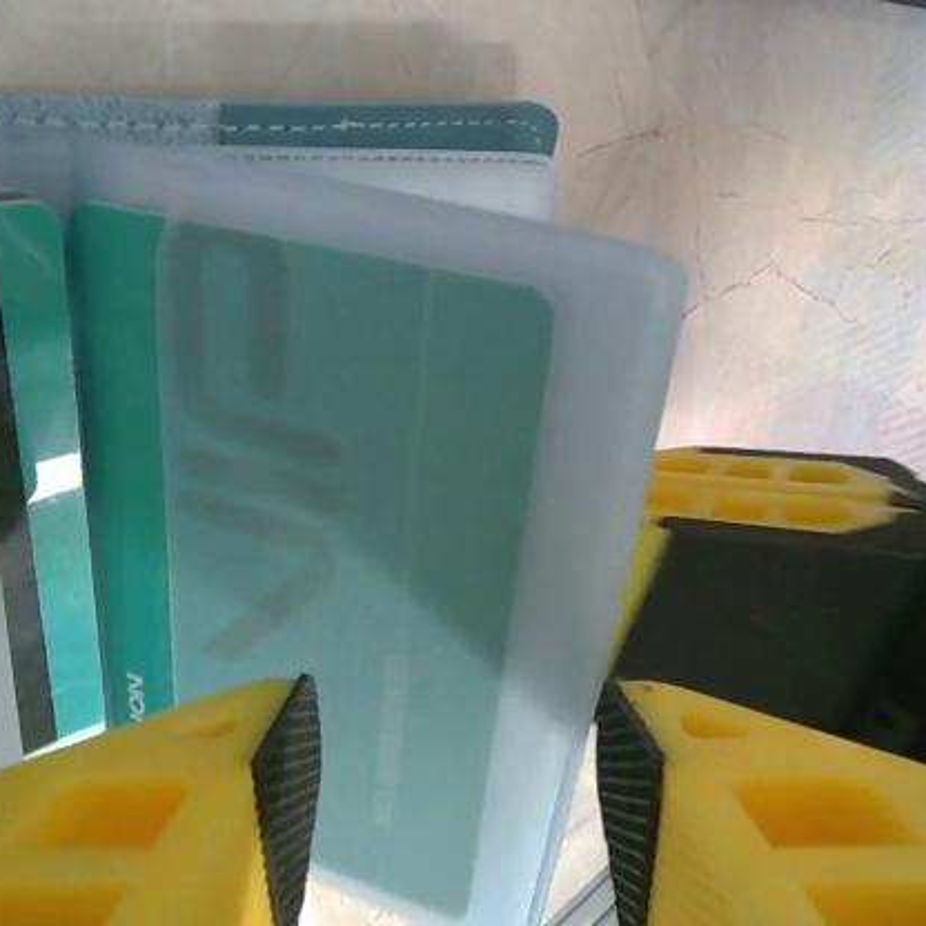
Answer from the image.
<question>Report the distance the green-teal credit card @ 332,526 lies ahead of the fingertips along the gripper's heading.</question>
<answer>Roughly 1.2 cm ahead of the tips.</answer>
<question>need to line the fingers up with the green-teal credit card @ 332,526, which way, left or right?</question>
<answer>Hmm, left.</answer>
